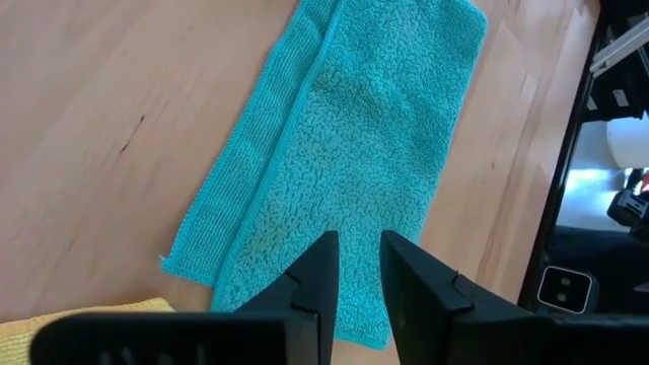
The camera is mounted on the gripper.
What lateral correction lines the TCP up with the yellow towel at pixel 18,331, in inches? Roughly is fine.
6 inches left
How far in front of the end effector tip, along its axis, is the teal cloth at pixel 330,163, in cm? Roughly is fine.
About 11 centimeters
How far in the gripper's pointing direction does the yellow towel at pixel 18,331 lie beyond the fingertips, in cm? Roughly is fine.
About 1 centimeter
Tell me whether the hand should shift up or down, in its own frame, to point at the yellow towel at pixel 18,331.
Down
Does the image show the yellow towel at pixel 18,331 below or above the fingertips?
Below
